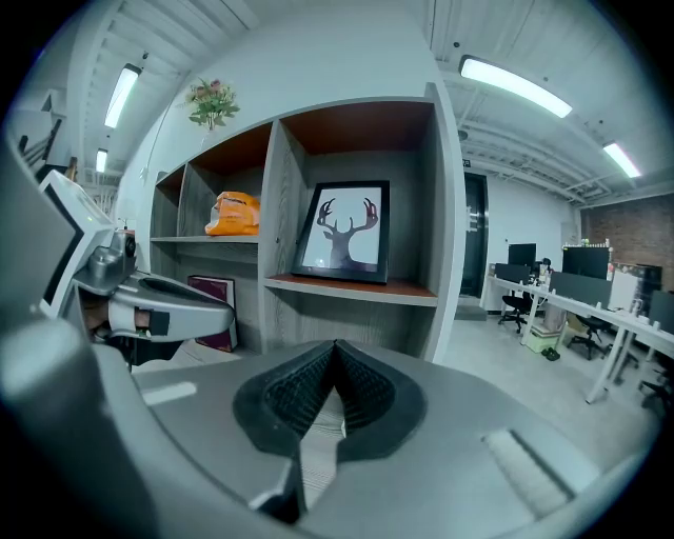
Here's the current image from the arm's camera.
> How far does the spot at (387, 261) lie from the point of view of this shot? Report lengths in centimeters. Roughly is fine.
Roughly 23 cm from the viewpoint.
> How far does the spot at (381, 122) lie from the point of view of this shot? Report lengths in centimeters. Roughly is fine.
Roughly 20 cm from the viewpoint.
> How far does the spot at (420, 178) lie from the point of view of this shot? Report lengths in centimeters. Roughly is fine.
Roughly 27 cm from the viewpoint.
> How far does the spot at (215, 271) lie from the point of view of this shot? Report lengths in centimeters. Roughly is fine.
Roughly 43 cm from the viewpoint.
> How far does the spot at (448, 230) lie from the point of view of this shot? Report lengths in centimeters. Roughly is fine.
Roughly 16 cm from the viewpoint.
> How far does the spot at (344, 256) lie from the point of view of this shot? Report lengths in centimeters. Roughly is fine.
Roughly 25 cm from the viewpoint.
